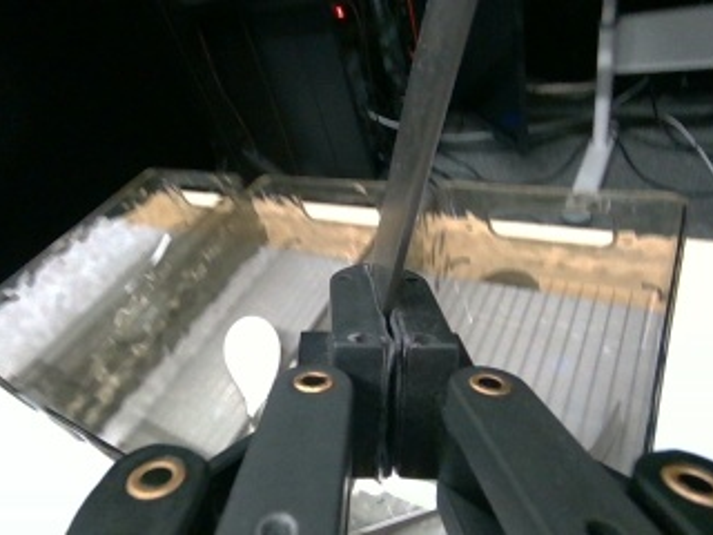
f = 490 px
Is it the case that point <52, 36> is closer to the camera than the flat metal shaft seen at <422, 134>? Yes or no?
no
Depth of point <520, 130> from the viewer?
1.52 metres from the camera.
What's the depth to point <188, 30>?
Depth: 1.39 metres.
